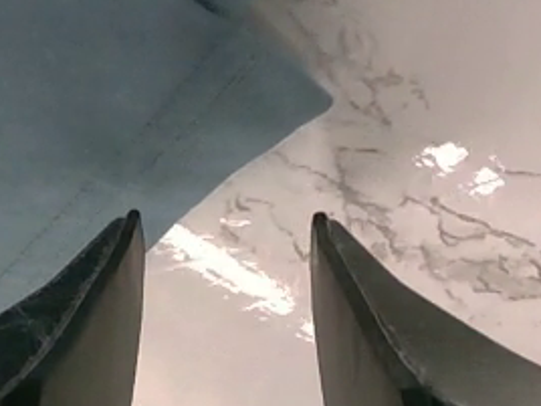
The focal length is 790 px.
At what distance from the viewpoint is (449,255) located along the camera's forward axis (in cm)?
16.7

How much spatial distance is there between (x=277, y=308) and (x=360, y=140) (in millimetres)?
50

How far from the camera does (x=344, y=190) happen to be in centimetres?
16.2

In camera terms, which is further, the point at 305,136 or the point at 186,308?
the point at 186,308

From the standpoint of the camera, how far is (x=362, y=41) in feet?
0.463

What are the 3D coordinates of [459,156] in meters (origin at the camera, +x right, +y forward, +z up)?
(0.036, 0.152, 0.009)

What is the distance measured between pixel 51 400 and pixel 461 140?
0.098 metres

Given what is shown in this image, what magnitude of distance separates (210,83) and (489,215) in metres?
0.062

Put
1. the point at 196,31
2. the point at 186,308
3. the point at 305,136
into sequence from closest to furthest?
1. the point at 196,31
2. the point at 305,136
3. the point at 186,308

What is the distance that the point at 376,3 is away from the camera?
0.136 meters

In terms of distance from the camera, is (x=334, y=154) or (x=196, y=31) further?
(x=334, y=154)

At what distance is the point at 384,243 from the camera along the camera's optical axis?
0.168 meters

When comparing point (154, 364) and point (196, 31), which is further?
point (154, 364)

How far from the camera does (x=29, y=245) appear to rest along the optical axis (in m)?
0.163

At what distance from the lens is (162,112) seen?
14.5 cm

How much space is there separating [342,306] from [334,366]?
1.4cm

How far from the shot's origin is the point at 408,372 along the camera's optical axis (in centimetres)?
8.1

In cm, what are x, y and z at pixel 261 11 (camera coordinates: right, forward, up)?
(-0.2, 14.0, 3.5)

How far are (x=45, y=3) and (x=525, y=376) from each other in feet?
0.327

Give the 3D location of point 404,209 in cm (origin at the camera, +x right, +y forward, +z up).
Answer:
(2.7, 16.2, -0.1)

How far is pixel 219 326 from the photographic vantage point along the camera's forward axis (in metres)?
0.191

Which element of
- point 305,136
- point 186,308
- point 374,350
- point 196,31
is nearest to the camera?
point 374,350
